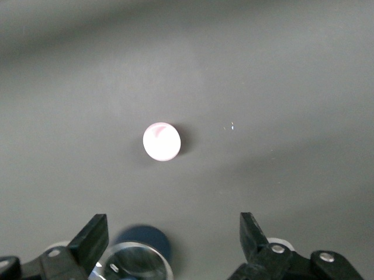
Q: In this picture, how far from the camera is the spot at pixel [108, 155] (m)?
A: The camera is 0.558 m from the spot at pixel [108, 155].
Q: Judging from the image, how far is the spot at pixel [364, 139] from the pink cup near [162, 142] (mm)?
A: Just about 484 mm.
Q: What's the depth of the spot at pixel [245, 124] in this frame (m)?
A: 0.539 m from the camera.
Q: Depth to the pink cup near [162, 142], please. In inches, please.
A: Approximately 19.8 in.
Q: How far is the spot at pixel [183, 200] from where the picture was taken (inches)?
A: Approximately 22.7 in.
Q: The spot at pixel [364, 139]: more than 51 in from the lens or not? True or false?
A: False.
